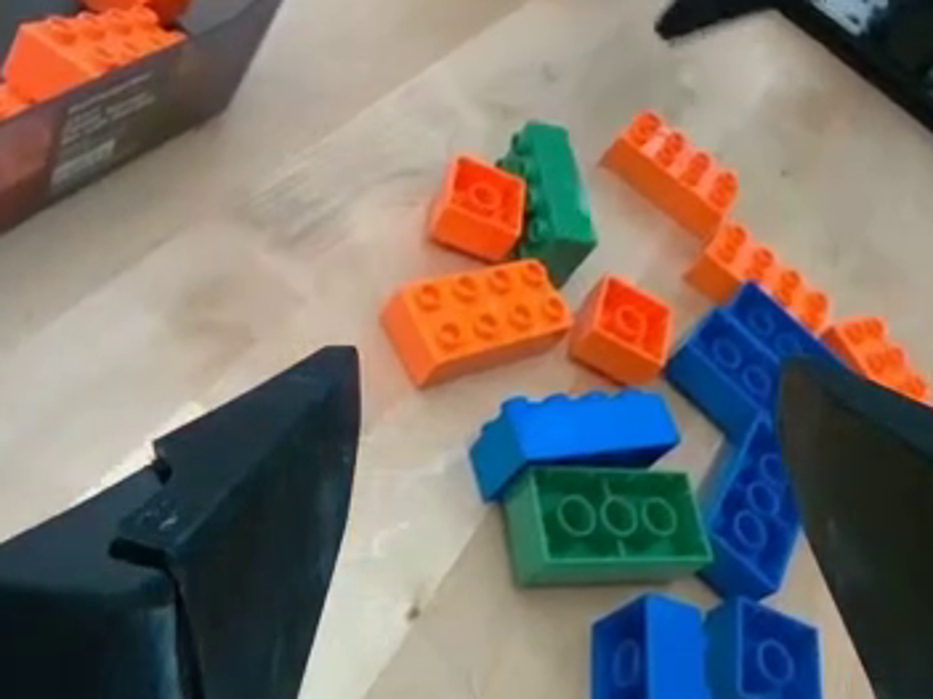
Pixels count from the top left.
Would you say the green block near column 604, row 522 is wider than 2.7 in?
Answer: No.
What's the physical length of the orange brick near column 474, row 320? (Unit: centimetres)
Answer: 6.6 cm.
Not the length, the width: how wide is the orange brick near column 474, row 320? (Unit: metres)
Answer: 0.035 m.
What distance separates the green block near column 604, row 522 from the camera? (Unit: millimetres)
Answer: 279 mm.
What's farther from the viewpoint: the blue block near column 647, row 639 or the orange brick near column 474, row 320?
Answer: The orange brick.
